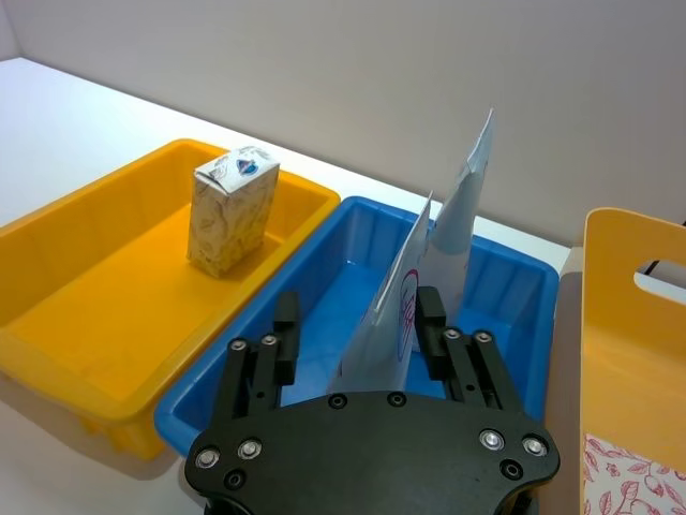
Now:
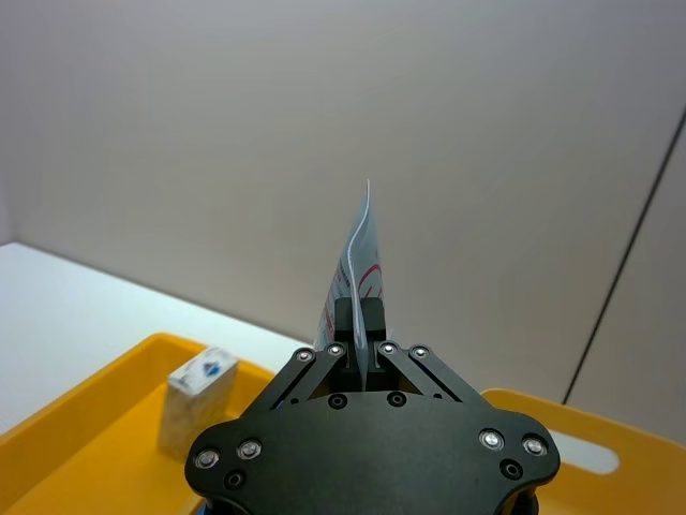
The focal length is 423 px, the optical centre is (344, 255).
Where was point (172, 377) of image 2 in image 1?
[198, 171]
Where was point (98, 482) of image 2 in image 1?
[126, 291]
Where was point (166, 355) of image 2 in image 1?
[194, 166]
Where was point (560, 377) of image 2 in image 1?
[661, 216]
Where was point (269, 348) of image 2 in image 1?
[311, 175]
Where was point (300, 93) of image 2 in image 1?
out of view
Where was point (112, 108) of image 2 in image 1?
out of view
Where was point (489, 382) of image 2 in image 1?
[568, 222]
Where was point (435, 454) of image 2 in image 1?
on the gripper
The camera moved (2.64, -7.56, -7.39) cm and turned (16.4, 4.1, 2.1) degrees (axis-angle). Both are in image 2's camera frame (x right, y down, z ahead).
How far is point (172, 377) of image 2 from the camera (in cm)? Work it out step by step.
Same point in image 1: (198, 171)
Lens distortion: small
Without the rotation = (198, 171) rotated by (-16.4, -4.1, -2.1) degrees = (165, 299)
Shift in y = 299 - 377 = -78 px
Pixels from centre = 299 - 255 = 44 px
Depth = (focal length × move down - pixels from centre × move ahead) / shift = (423 × (-7.56) - 44 × (-7.39)) / (-78) = (-3197.88 - (-325.16)) / (-78) = -2872.72 / (-78) = 36.8 cm
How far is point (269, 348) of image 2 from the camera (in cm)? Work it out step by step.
Same point in image 1: (311, 175)
Lens distortion: small
Without the rotation = (311, 175) rotated by (-16.4, -4.1, -2.1) degrees = (280, 299)
Shift in y = 299 - 348 = -49 px
Pixels from centre = 299 - 255 = 44 px
Depth = (focal length × move down - pixels from centre × move ahead) / shift = (423 × (-7.56) - 44 × (-7.39)) / (-49) = (-3197.88 - (-325.16)) / (-49) = -2872.72 / (-49) = 58.6 cm
